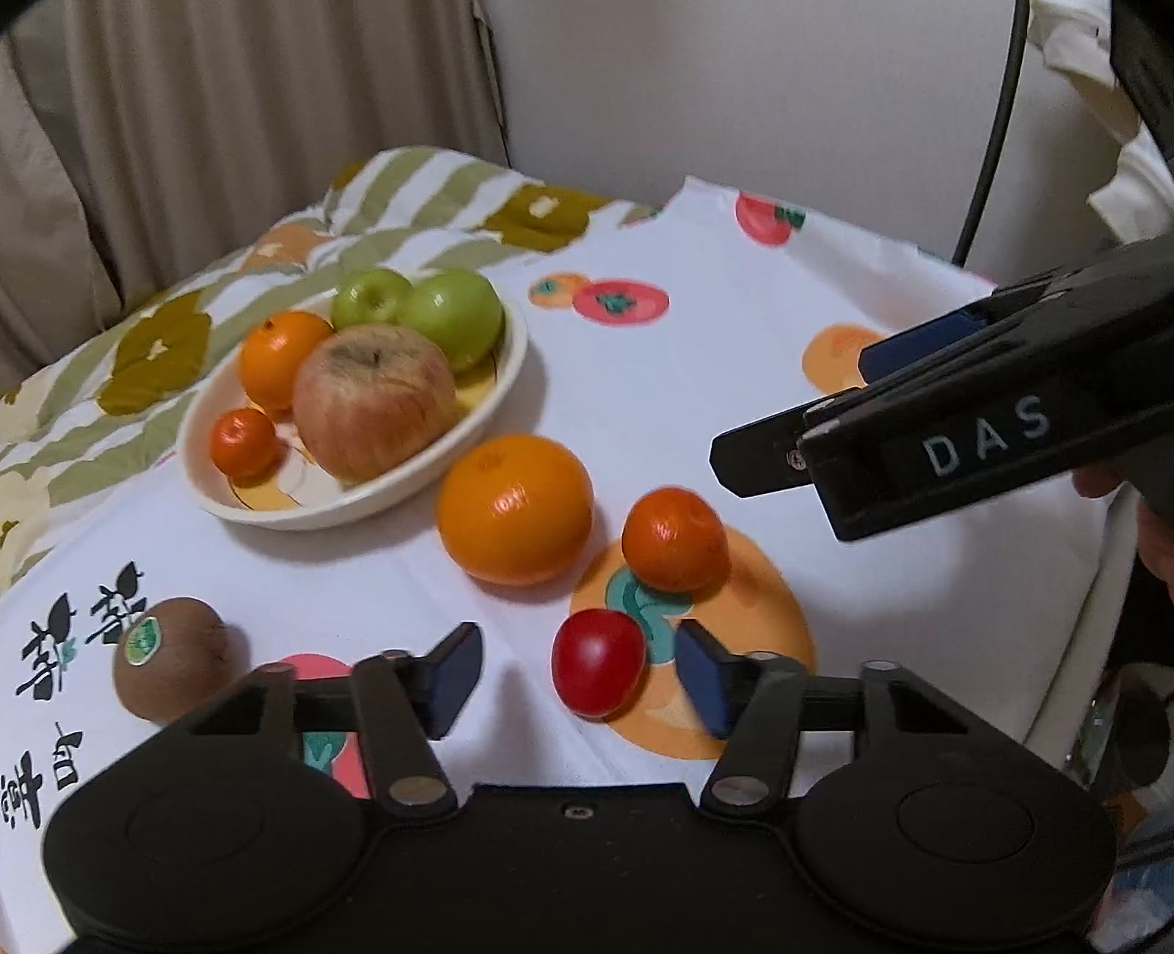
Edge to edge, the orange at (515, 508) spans 0.057m.
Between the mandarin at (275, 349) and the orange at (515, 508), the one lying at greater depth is the mandarin.
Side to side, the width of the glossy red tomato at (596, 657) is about 0.030m.
